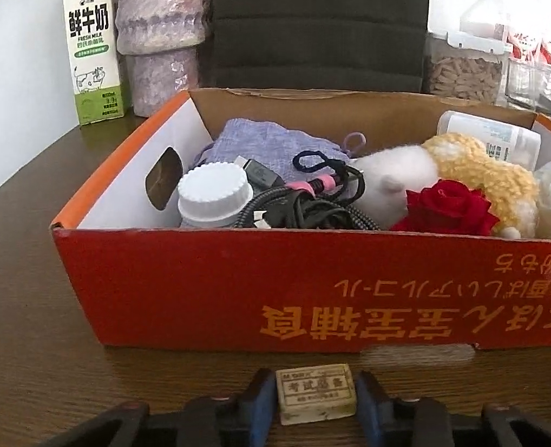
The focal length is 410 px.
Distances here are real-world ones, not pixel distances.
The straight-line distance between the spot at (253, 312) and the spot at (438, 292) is 7.6 cm.
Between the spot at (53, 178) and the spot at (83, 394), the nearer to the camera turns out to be the spot at (83, 394).
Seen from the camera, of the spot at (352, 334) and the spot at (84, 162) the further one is the spot at (84, 162).
